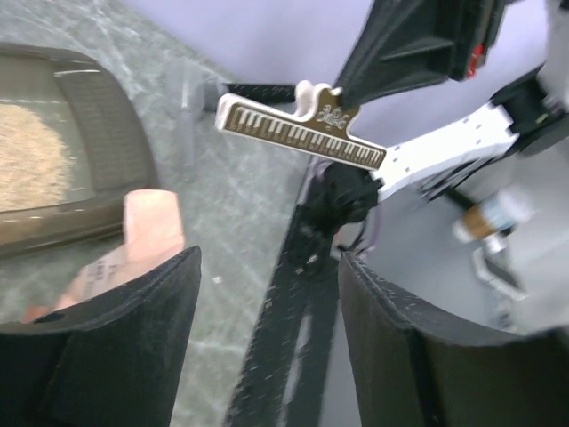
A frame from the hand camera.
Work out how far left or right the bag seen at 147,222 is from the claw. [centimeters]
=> Best guess: 11.2 cm to the left.
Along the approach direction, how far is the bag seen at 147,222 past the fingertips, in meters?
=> Close to 0.101 m.
